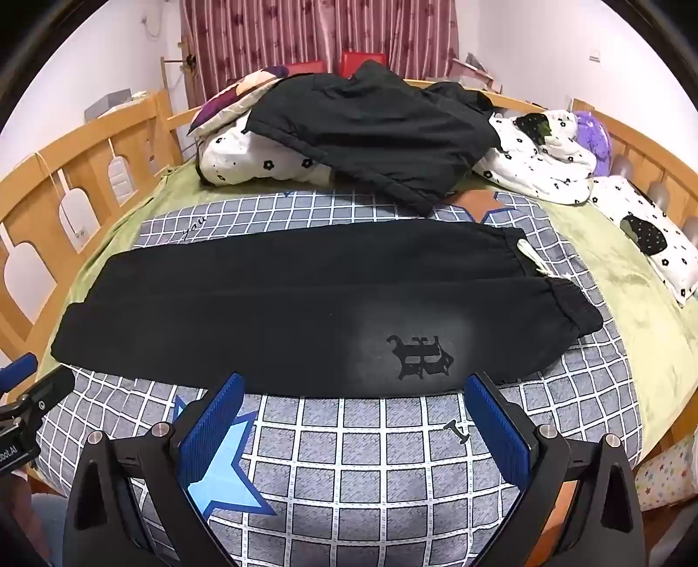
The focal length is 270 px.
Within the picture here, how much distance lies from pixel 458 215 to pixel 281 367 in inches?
17.49

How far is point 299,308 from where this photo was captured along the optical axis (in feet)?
1.069

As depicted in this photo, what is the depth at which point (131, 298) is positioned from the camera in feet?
1.163

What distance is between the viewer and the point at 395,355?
0.922 ft

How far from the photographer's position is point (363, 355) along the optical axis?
283mm

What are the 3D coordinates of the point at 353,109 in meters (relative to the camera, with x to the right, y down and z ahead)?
(-0.002, -0.395, 0.467)

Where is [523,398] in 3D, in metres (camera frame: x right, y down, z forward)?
(0.195, 0.116, 0.249)

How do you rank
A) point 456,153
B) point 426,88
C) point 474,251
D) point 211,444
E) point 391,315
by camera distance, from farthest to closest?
point 426,88 → point 456,153 → point 474,251 → point 391,315 → point 211,444

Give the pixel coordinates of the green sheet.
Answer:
(611,262)

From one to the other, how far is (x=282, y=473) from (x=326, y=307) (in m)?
0.196

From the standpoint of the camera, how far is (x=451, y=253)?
406 mm

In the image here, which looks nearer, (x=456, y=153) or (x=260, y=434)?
(x=260, y=434)

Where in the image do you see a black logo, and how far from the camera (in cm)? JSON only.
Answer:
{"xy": [421, 356], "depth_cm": 28.0}

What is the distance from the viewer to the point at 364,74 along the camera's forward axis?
18.81 inches

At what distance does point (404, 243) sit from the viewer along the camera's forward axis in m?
0.419

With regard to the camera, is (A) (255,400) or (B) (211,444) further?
(A) (255,400)

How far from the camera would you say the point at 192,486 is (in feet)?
0.611

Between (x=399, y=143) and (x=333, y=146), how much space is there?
0.131m

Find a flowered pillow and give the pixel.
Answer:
(646, 236)

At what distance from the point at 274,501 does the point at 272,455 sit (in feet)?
0.161
